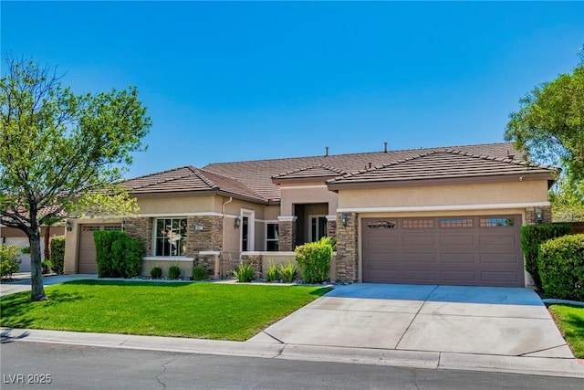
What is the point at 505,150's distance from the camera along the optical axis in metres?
22.6

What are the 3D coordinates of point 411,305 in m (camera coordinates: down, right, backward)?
(2.86, 3.09, -11.62)

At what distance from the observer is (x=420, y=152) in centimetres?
2441

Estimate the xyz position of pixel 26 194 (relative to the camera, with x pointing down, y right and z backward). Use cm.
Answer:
(-3, -757, -1279)

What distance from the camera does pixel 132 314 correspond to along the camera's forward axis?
36.8 feet

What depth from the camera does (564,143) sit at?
11.1 m

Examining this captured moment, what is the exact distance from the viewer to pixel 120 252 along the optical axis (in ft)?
60.4

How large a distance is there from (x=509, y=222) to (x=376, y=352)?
870cm

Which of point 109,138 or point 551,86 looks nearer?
point 551,86

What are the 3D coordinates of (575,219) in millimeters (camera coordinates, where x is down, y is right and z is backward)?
(1796, 20651, -32656)

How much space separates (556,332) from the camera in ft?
28.7

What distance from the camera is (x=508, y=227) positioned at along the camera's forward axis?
14.4 meters

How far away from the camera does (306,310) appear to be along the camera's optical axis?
37.5 feet

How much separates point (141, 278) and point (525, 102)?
49.9 ft

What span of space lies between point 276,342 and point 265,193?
587 inches

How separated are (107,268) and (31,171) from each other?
286 inches

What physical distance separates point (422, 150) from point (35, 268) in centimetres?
1950

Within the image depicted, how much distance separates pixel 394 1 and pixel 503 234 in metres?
8.15

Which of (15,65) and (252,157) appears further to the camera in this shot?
(252,157)

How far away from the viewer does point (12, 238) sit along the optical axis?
2567cm

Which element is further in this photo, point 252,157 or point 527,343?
point 252,157

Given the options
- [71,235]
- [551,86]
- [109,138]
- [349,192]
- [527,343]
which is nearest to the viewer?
[527,343]

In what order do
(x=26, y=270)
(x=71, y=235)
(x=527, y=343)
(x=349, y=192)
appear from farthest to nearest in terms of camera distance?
(x=26, y=270) → (x=71, y=235) → (x=349, y=192) → (x=527, y=343)
